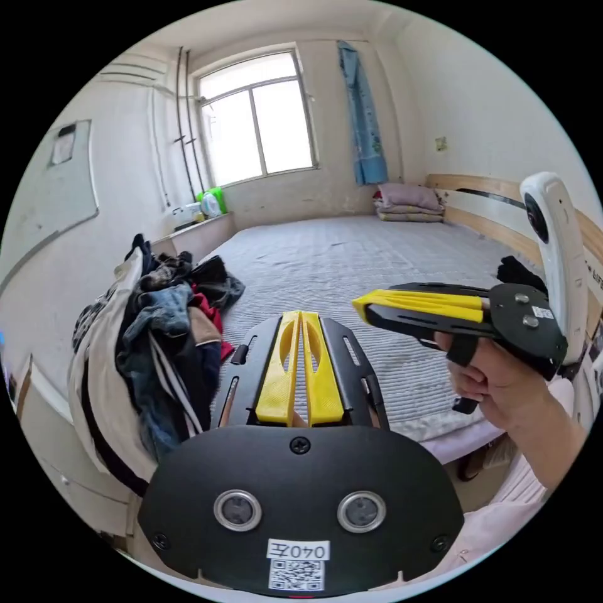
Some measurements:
in the picture how much farther away the grey striped bed at (351, 264) is than the point at (343, 403)
I need it in inches.
Answer:
Seen from the camera, the grey striped bed at (351, 264) lies further off than the point at (343, 403) by about 26.1 in.
Could you check which is nearer to the camera, the point at (191, 347) or the point at (266, 349)?
Answer:
Of the point at (191, 347) and the point at (266, 349), the lower depth value goes to the point at (266, 349).
Depth of the point at (462, 280) from the viewer? I need it in inches.
Answer:
Looking through the camera, the point at (462, 280) is about 20.1 in away.
So how far away from us is the point at (293, 157) in this picture? I need it in inches.
Answer:
The camera sees the point at (293, 157) at a depth of 62.9 in.
